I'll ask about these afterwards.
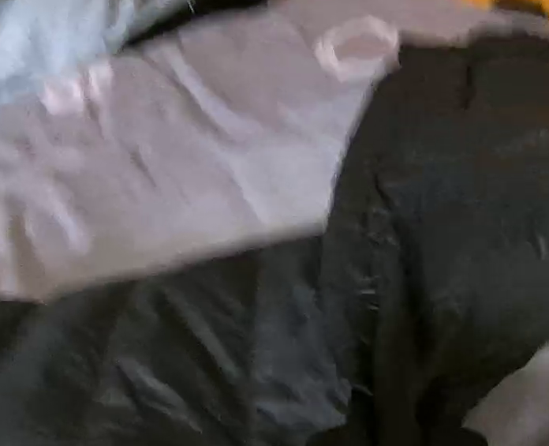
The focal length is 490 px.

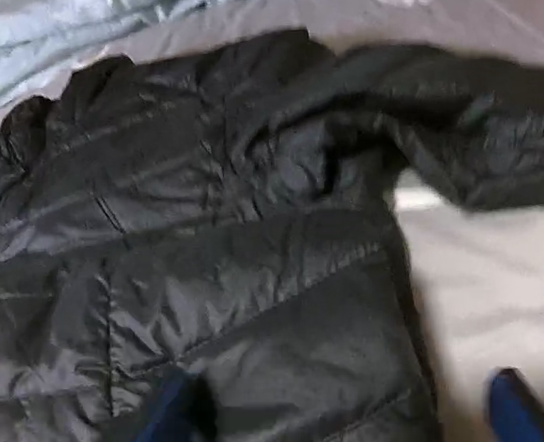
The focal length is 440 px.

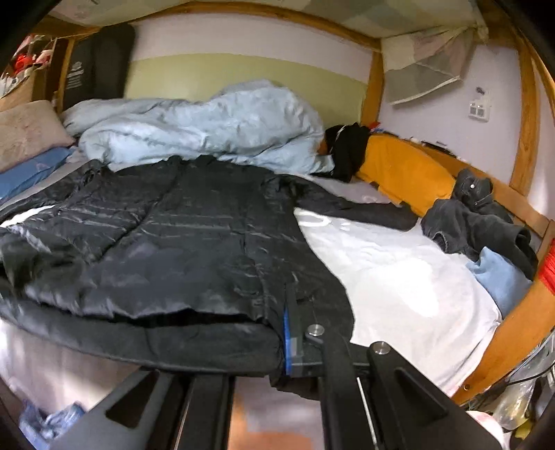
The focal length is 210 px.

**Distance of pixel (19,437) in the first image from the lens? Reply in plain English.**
About 0.138 m.

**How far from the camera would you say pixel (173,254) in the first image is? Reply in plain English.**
I'd estimate 0.211 m.

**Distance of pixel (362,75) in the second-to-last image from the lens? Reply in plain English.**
0.220 m or so.

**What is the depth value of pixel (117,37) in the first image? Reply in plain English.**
It's about 0.439 m away.

